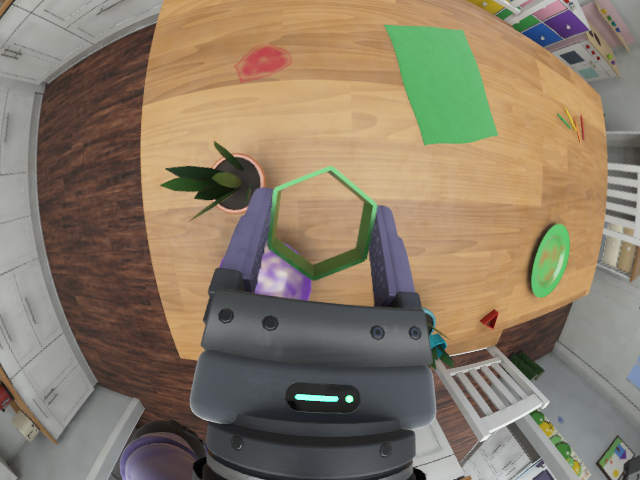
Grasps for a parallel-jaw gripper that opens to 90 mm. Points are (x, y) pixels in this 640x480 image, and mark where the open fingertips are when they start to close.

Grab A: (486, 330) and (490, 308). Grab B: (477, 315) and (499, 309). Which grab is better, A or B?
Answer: A

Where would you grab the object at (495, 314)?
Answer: [[478, 328], [499, 305]]

